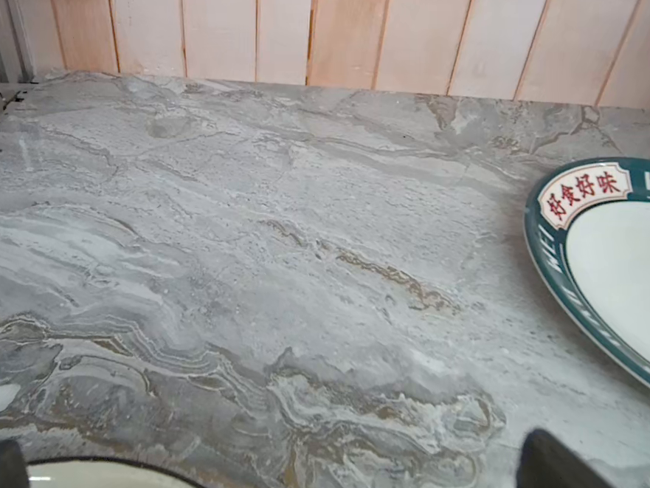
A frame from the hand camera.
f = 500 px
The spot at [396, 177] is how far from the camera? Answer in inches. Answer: I'd estimate 14 inches.
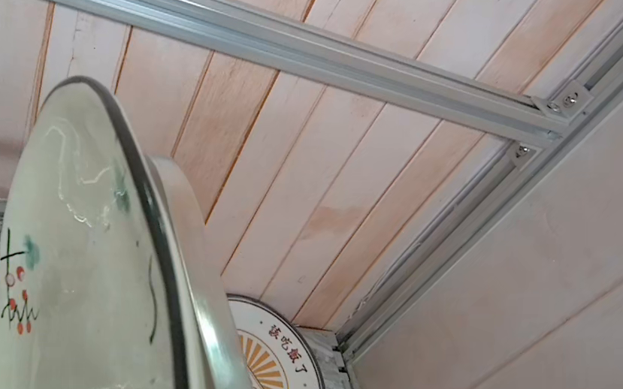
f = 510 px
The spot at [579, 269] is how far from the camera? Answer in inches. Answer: I'd estimate 22 inches.
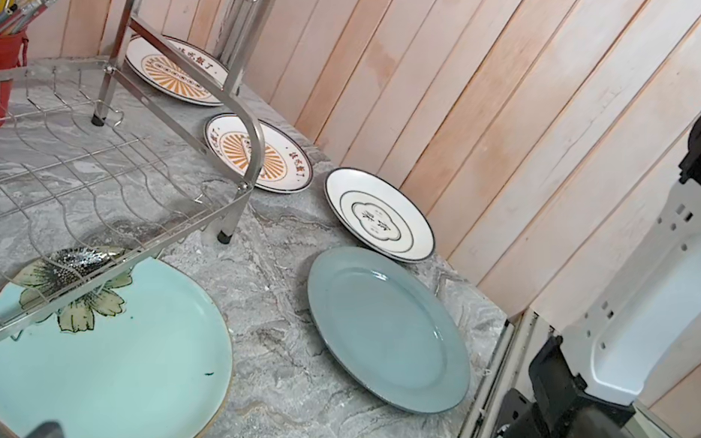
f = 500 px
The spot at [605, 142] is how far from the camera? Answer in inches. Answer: I'd estimate 30 inches.
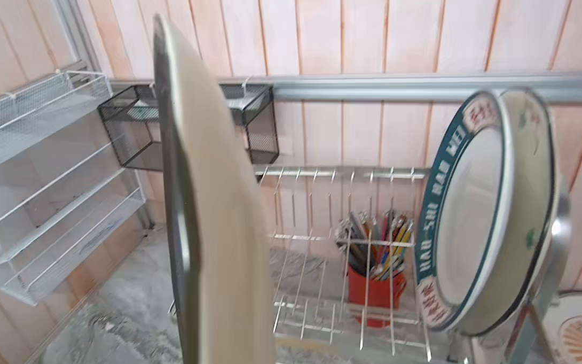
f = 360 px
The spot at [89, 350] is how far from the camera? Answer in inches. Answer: I'd estimate 26 inches.
